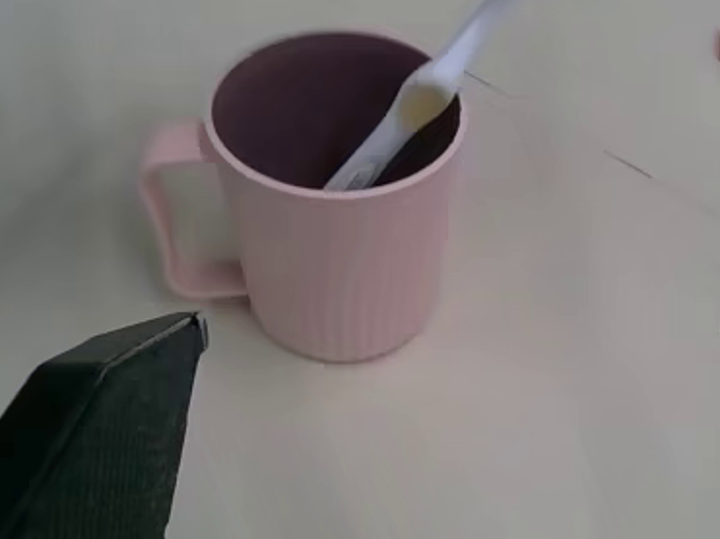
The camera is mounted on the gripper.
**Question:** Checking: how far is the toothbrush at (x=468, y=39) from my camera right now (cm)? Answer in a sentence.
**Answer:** From the viewpoint of this photo, the toothbrush at (x=468, y=39) is 22.9 cm away.

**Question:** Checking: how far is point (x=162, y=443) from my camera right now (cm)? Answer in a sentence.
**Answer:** From the viewpoint of this photo, point (x=162, y=443) is 9.1 cm away.

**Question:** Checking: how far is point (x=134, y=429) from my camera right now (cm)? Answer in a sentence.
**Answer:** From the viewpoint of this photo, point (x=134, y=429) is 8.3 cm away.

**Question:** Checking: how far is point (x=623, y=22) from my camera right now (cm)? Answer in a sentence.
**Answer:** From the viewpoint of this photo, point (x=623, y=22) is 44.6 cm away.

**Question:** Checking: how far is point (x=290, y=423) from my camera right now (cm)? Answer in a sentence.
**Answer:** From the viewpoint of this photo, point (x=290, y=423) is 28.0 cm away.

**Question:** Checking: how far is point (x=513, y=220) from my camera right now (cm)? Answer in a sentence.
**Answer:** From the viewpoint of this photo, point (x=513, y=220) is 34.4 cm away.

